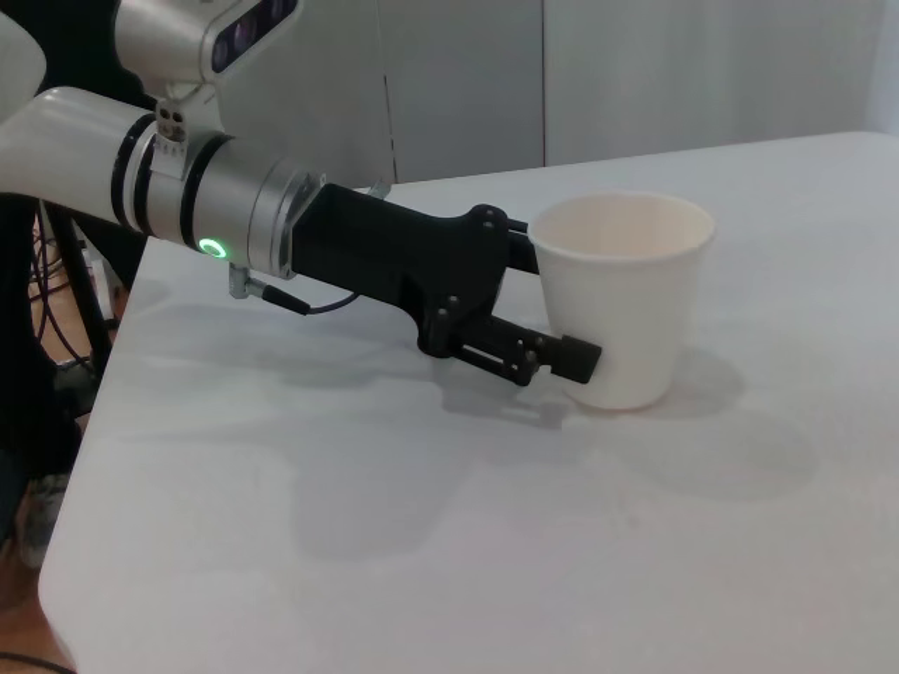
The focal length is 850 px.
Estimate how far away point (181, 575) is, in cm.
31.6
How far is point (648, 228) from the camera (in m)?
0.39
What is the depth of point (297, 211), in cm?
34.8
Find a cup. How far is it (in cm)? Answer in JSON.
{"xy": [622, 295], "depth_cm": 35.0}
